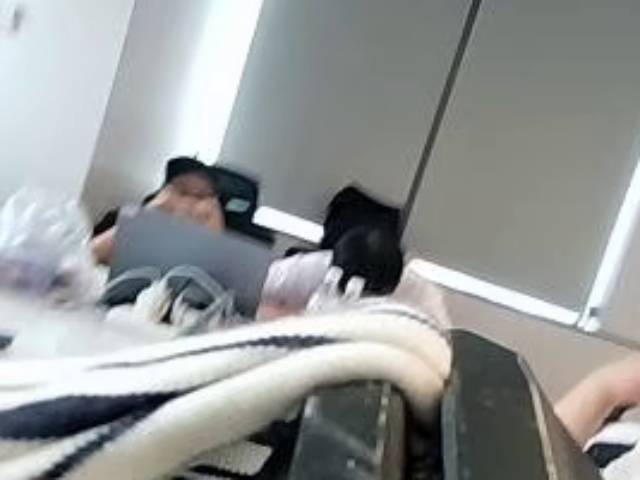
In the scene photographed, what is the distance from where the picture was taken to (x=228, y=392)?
0.08 metres

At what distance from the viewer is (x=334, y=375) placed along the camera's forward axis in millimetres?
75

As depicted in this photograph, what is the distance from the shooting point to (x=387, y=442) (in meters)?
0.07

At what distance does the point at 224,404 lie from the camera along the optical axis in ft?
0.25

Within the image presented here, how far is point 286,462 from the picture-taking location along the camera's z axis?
6.7 centimetres

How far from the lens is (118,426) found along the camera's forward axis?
7.7 cm

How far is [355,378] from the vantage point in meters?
0.07

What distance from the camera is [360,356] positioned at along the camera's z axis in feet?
0.25

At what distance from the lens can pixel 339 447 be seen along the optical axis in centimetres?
6.6
